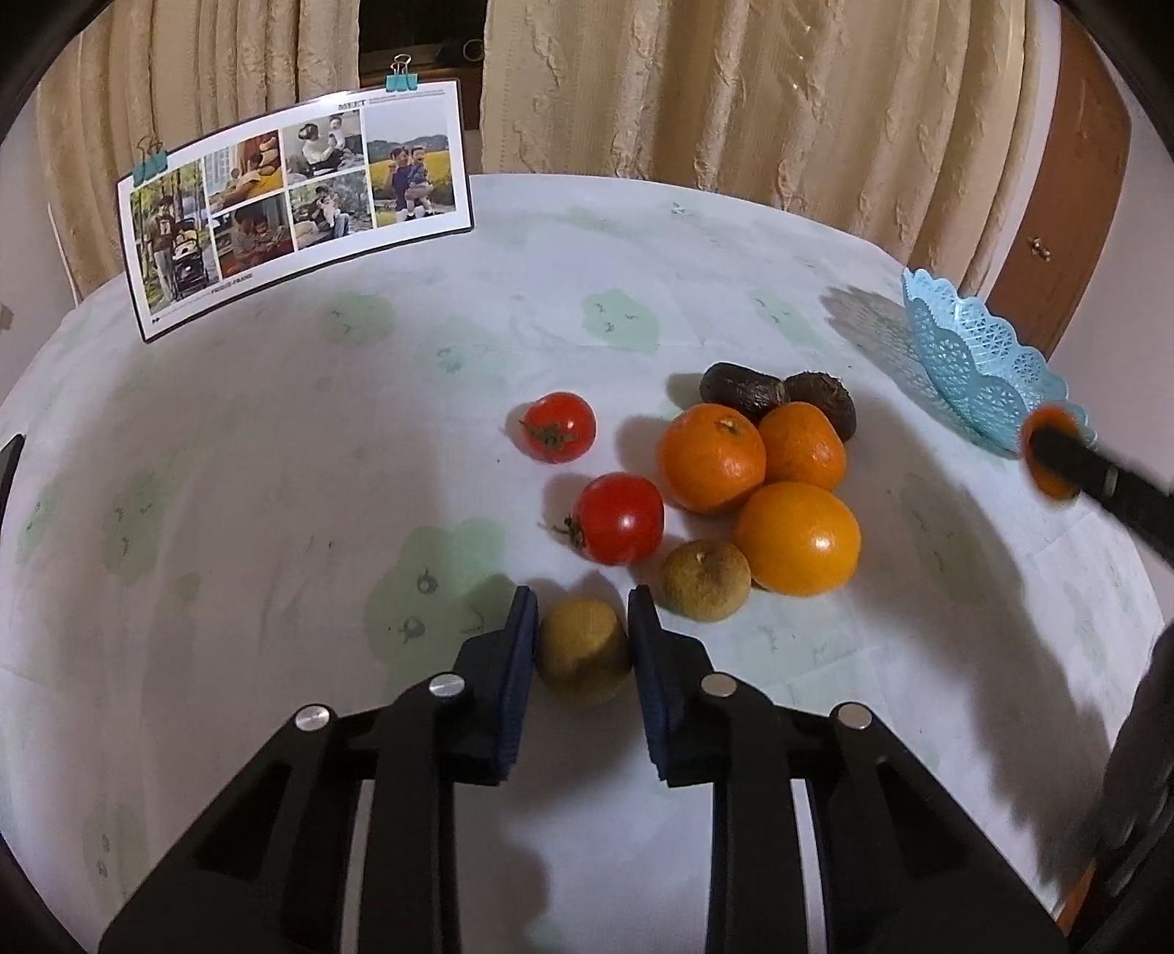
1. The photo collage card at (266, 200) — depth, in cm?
22.0 cm.
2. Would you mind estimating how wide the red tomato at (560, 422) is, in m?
0.026 m.
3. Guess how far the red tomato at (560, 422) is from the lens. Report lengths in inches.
6.1 in.
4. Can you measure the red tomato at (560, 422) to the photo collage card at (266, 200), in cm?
29.9 cm.
